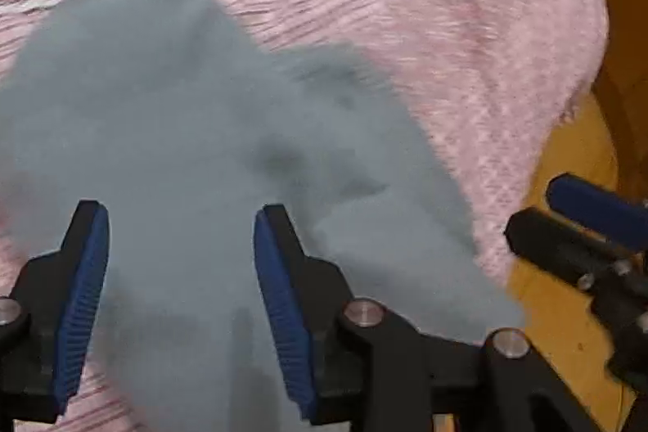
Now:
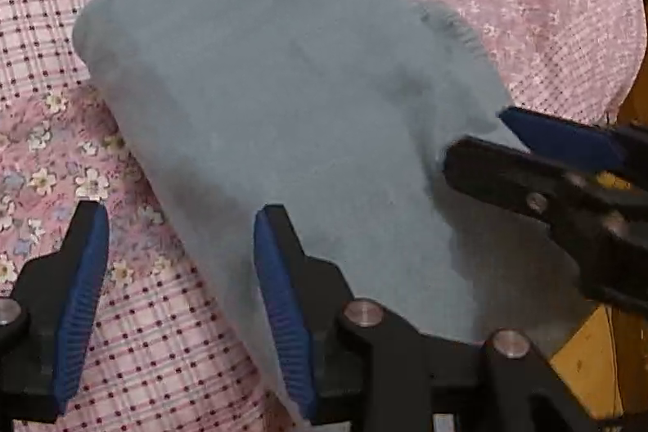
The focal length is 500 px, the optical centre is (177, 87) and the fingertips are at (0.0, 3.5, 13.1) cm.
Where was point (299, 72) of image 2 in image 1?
[173, 154]
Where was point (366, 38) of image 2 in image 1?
[239, 111]
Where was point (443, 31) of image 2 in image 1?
[342, 80]
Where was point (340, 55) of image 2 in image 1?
[213, 131]
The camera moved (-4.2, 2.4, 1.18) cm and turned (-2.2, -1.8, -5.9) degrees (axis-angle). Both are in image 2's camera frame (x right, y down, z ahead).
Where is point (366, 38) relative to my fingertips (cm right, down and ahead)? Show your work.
Same point in image 1: (239, 111)
Lens distortion: too large to triangulate
Depth by eye ≈ 17.1 cm
Right of the camera ≈ 6.8 cm
Down from the camera ≈ -1.8 cm
From the fingertips = (right, down, depth) − fingertips = (6.8, -1.8, 17.1) − (0.0, 3.5, 13.1) = (6.8, -5.3, 4.0) cm
Between the fingers? no
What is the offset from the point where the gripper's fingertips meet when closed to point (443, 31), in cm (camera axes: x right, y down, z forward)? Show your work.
Same point in image 1: (342, 80)
Lens distortion: too large to triangulate
Depth by eye ≈ 22.6 cm
Right of the camera ≈ 13.4 cm
Down from the camera ≈ -2.8 cm
From the fingertips = (right, down, depth) − fingertips = (13.4, -2.8, 22.6) − (0.0, 3.5, 13.1) = (13.4, -6.3, 9.5) cm
Between the fingers? no
